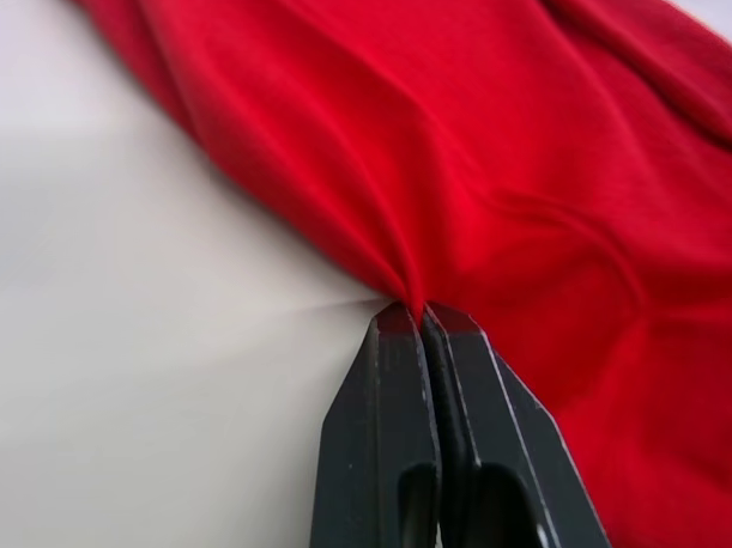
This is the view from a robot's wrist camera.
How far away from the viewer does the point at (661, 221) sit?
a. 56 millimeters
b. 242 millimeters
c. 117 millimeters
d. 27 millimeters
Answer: c
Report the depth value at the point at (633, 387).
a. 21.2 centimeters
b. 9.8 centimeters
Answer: b
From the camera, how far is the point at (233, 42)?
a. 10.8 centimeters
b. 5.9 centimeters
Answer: a
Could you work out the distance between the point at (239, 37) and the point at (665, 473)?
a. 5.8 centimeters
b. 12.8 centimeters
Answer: b
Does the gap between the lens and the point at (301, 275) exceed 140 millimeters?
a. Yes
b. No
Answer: b
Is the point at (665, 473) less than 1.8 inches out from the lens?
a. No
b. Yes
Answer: a
